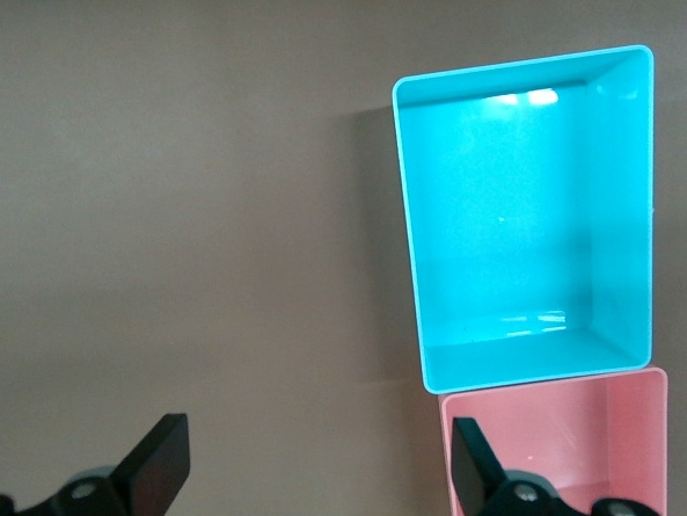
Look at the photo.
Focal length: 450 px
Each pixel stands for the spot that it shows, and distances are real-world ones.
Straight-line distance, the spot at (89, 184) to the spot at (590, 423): 69.9 cm.
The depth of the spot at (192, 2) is 50.1 cm.
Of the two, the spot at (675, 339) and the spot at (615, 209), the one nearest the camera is the spot at (615, 209).
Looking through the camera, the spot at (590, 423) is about 57.4 cm away.
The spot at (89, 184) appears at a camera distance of 54.1 cm.
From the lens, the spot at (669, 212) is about 52.6 cm away.
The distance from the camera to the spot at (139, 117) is 52.5 cm.
